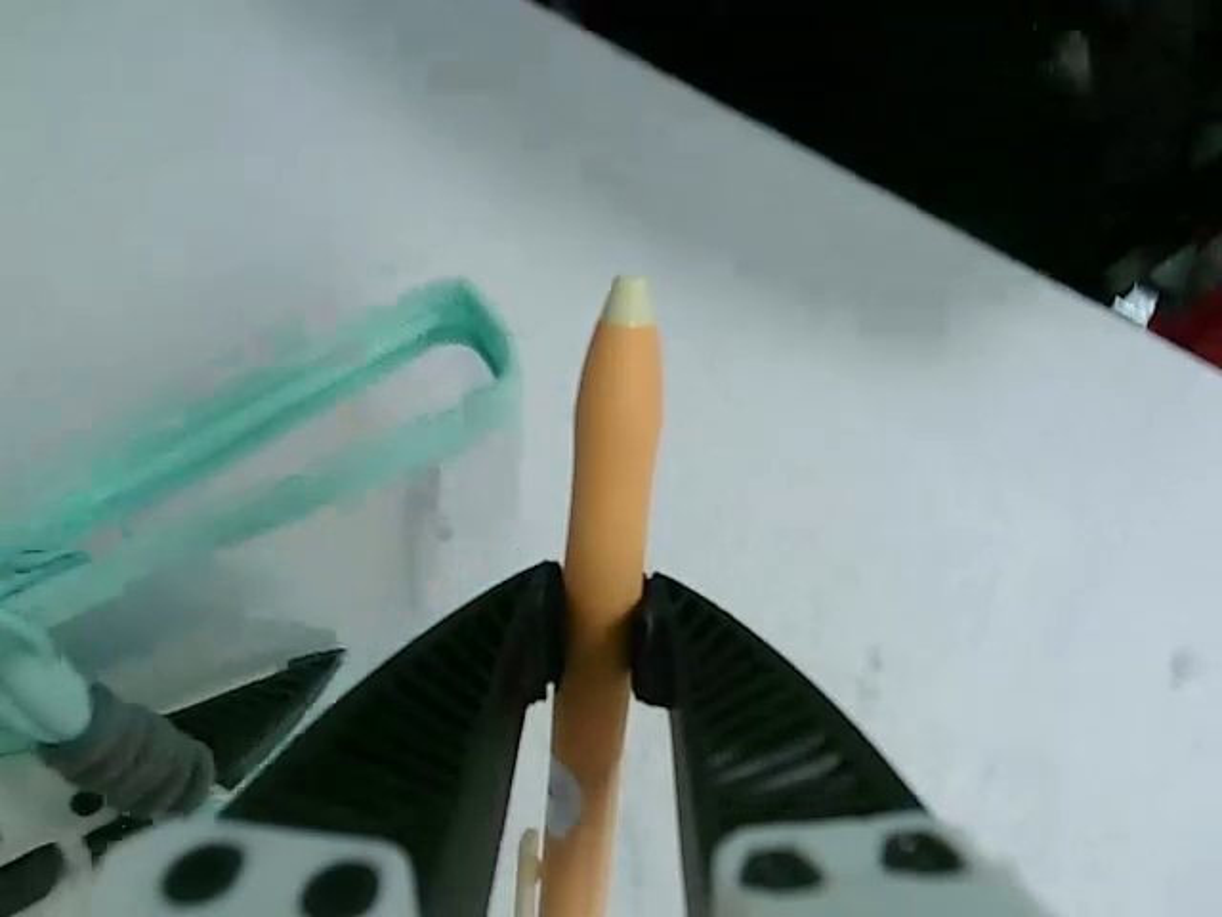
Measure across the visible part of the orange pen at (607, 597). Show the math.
Actual size ≈ 1.1 cm
Edges: (566, 595), (639, 600)
Size in pixels = √((639 - 566)² + (600 - 595)²) = 73 px
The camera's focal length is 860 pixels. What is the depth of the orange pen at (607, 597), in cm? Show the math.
Distance = focal length × actual size / size in pixels = 860 × 1.1 / 73 = 13.0 cm
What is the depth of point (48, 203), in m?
0.375
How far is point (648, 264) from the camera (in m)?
0.406
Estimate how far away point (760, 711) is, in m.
0.102
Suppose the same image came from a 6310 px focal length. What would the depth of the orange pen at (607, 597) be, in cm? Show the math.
Distance = focal length × actual size / size in pixels = 6310 × 1.1 / 73 = 95.1 cm
